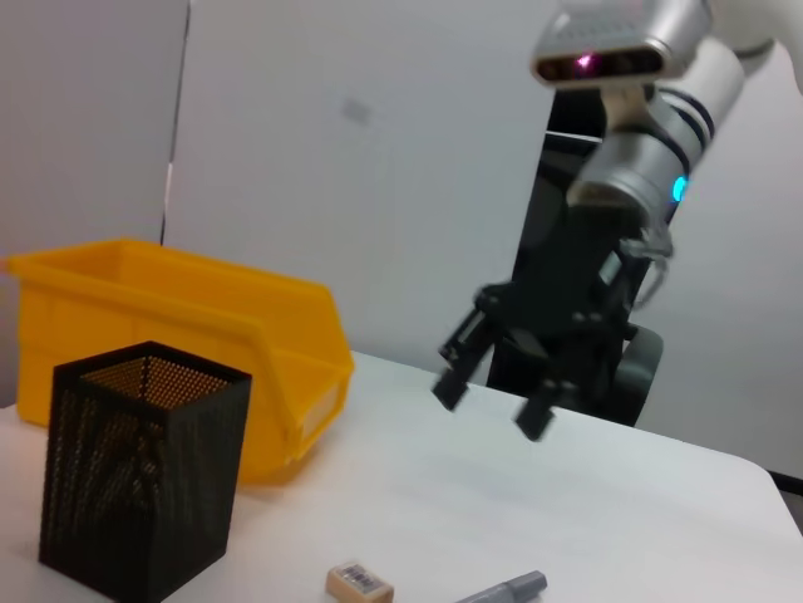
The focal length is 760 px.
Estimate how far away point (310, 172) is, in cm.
85.9
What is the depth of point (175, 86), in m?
0.855
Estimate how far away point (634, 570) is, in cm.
51.4
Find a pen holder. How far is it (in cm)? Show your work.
Position in the image: (137, 484)
Endpoints: (45, 464), (236, 481)
Size in the image = sqrt((236 - 45)**2 + (481 - 464)**2) = 192 px
Real size ~ 9.7 cm
Distance from the camera = focal length * real size / size in the image = 760 * 9.7 / 192 = 38.4 cm
